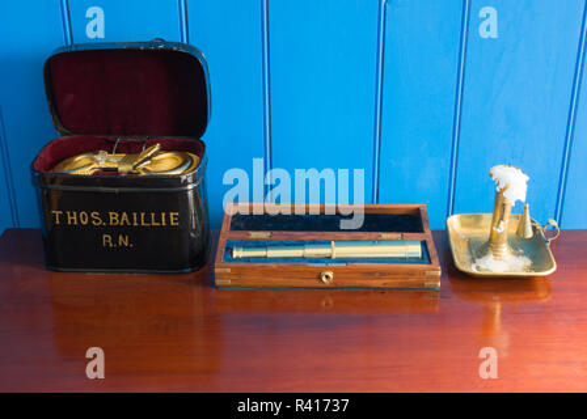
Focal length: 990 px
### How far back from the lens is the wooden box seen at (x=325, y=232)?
121cm.

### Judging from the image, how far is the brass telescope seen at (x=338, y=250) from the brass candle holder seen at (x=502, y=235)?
20cm.

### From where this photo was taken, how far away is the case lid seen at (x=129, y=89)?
126cm.

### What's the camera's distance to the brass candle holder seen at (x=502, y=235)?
121cm.

